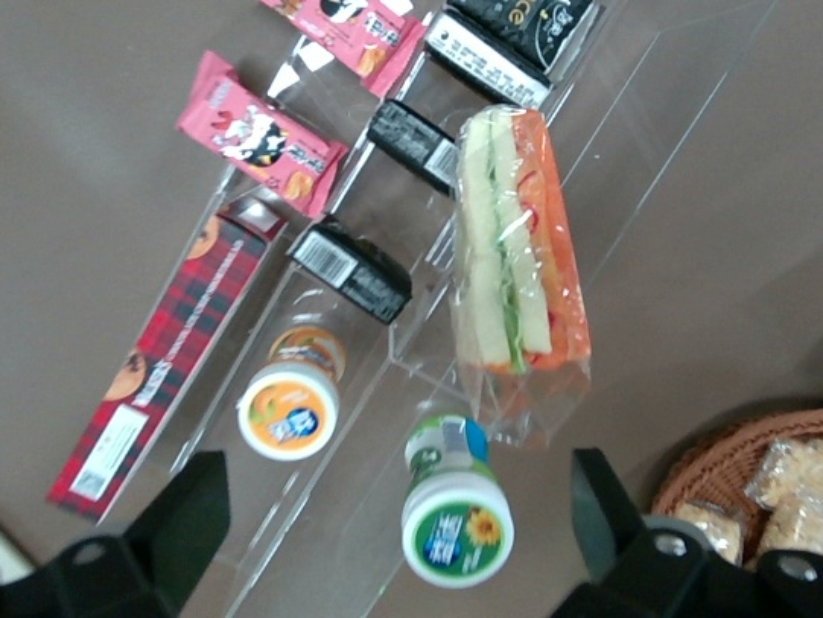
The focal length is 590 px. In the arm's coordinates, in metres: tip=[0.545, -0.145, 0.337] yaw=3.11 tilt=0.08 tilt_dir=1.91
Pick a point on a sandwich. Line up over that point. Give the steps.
Sandwich: pixel (519, 242)
Where the gripper would land: (419, 234)
Offset right in the picture ≈ 0.050 m
Offset up in the picture ≈ 0.033 m
Picture right, in the arm's axes = (cos(yaw), sin(yaw)) = (cos(3.11), sin(3.11)) = (-1.000, 0.032)
Picture up, in the arm's axes = (-sin(yaw), cos(yaw)) = (-0.032, -1.000)
Move = offset right × picture right + offset up × picture up = 0.050 × (-1.000, 0.032) + 0.033 × (-0.032, -1.000) = (-0.051, -0.031) m
New position = tip + move = (0.545, -0.145) + (-0.051, -0.031) = (0.494, -0.176) m
Distance to move = √((-0.051)² + (-0.031)²) = 0.060 m
Lined up before the move (within 0.02 m)? 0.060 ≥ 0.02, so no
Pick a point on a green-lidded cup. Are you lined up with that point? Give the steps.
Green-lidded cup: pixel (457, 516)
Where the gripper would land: (419, 234)
Offset right in the picture ≈ 0.018 m
Offset up in the picture ≈ -0.098 m
Picture right, in the arm's axes = (cos(yaw), sin(yaw)) = (cos(3.11), sin(3.11)) = (-1.000, 0.032)
Picture up, in the arm's axes = (-sin(yaw), cos(yaw)) = (-0.032, -1.000)
Move = offset right × picture right + offset up × picture up = 0.018 × (-1.000, 0.032) + (-0.098) × (-0.032, -1.000) = (-0.015, 0.099) m
New position = tip + move = (0.545, -0.145) + (-0.015, 0.099) = (0.530, -0.046) m
Distance to move = √((-0.015)² + 0.099²) = 0.100 m
Lined up (within 0.02 m)? 0.100 ≥ 0.02, so no
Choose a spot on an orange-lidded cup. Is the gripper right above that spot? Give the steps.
Orange-lidded cup: pixel (289, 411)
Where the gripper would land: (419, 234)
Offset right in the picture ≈ -0.074 m
Offset up in the picture ≈ -0.069 m
Picture right, in the arm's axes = (cos(yaw), sin(yaw)) = (cos(3.11), sin(3.11)) = (-1.000, 0.032)
Picture up, in the arm's axes = (-sin(yaw), cos(yaw)) = (-0.032, -1.000)
Move = offset right × picture right + offset up × picture up = -0.074 × (-1.000, 0.032) + (-0.069) × (-0.032, -1.000) = (0.076, 0.067) m
New position = tip + move = (0.545, -0.145) + (0.076, 0.067) = (0.621, -0.078) m
Distance to move = √(0.076² + 0.067²) = 0.101 m
Lined up (within 0.02 m)? 0.101 ≥ 0.02, so no
